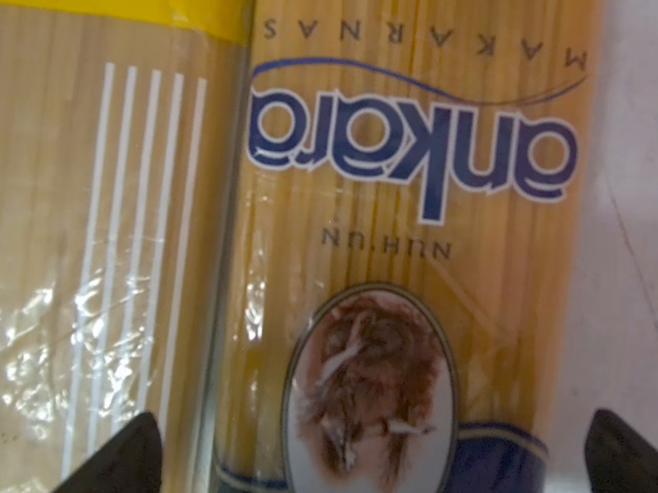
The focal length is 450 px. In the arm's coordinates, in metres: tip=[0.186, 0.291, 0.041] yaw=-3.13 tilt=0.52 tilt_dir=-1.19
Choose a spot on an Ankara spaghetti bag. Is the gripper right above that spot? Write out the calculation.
Ankara spaghetti bag: pixel (417, 169)
Spot straight below the gripper: (361, 434)
Offset right in the image ≈ 0.012 m
Offset up in the image ≈ 0.053 m
Image right, in the arm's axes = (cos(yaw), sin(yaw)) = (cos(-3.13), sin(-3.13)) = (-1.000, -0.012)
Image up, in the arm's axes = (-sin(yaw), cos(yaw)) = (0.012, -1.000)
Move = offset right · image right + offset up · image up = 0.012 · (-1.000, -0.012) + 0.053 · (0.012, -1.000) = (-0.011, -0.053) m
Target = tip + move = (0.186, 0.291) + (-0.011, -0.053) = (0.175, 0.238) m
Length of the move = √((-0.011)² + (-0.053)²) = 0.054 m
Lined up (within 0.02 m)? 0.054 ≥ 0.02, so no
